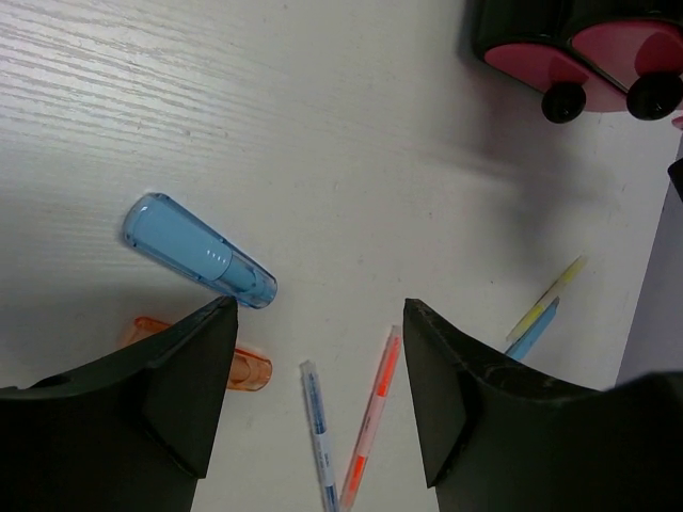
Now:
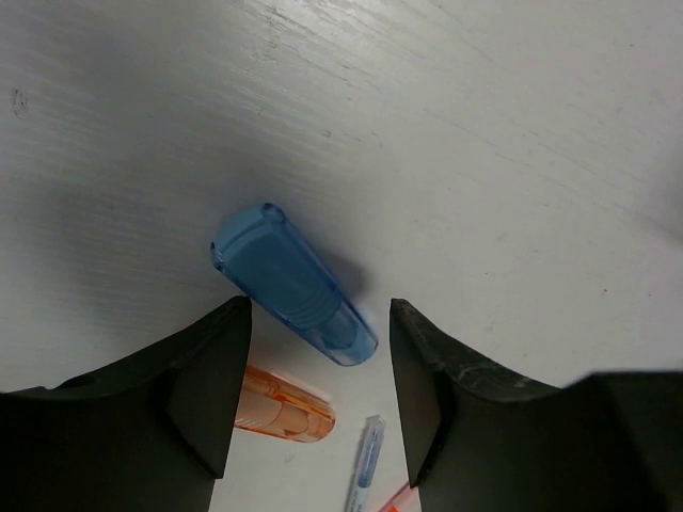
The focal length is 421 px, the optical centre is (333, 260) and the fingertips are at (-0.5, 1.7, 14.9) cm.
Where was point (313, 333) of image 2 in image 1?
[220, 281]
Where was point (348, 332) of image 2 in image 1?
[248, 275]
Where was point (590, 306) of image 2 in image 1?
[426, 228]
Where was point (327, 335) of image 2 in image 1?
[232, 281]
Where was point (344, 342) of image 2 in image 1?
[248, 285]
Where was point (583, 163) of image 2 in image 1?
[364, 123]
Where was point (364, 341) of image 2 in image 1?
[266, 282]
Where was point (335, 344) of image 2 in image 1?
[242, 288]
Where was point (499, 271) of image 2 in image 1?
[345, 212]
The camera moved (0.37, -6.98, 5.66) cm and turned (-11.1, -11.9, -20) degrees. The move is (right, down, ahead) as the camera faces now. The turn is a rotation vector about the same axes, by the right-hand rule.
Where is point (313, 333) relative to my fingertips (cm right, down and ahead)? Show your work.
Match in image 1: (220, 281)
Lens distortion: small
Without the rotation = (220, 281) rotated by (11.1, 11.9, 20) degrees = (321, 177)
Disparity in y = 177 − 333 = -156 px
Pixels from centre = 177 − 260 = -83 px
Depth = (focal length × move down − pixels from centre × move ahead) / disparity = (421 × (-6.98) − (-83) × 5.66) / (-156) = (-2938.58 − (-469.78)) / (-156) = -2468.8 / (-156) = 15.8 cm
Right of the camera = (x − centre x) × depth / focal length = (313 − 333) × 15.8 / 421 = -0.8 cm
Down from the camera = (y − centre y) × depth / focal length = (333 − 260) × 15.8 / 421 = 2.7 cm
Offset = (right, down, depth) − fingertips = (-0.8, 2.7, 15.8) − (-0.5, 1.7, 14.9) = (-0.3, 1.0, 0.9) cm
Is that point where the fingertips would close? maybe
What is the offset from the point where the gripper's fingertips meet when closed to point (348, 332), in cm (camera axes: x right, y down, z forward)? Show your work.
Match in image 1: (248, 275)
Lens distortion: small
Without the rotation = (248, 275) rotated by (11.1, 11.9, 20) degrees = (349, 180)
Disparity in y = 180 − 332 = -152 px
Pixels from centre = 180 − 260 = -80 px
Depth = (focal length × move down − pixels from centre × move ahead) / disparity = (421 × (-6.98) − (-80) × 5.66) / (-152) = (-2938.58 − (-452.8)) / (-152) = -2485.78 / (-152) = 16.4 cm
Right of the camera = (x − centre x) × depth / focal length = (348 − 333) × 16.4 / 421 = 0.6 cm
Down from the camera = (y − centre y) × depth / focal length = (332 − 260) × 16.4 / 421 = 2.8 cm
Offset = (right, down, depth) − fingertips = (0.6, 2.8, 16.4) − (-0.5, 1.7, 14.9) = (1.1, 1.1, 1.5) cm
Is that point where the fingertips would close? no
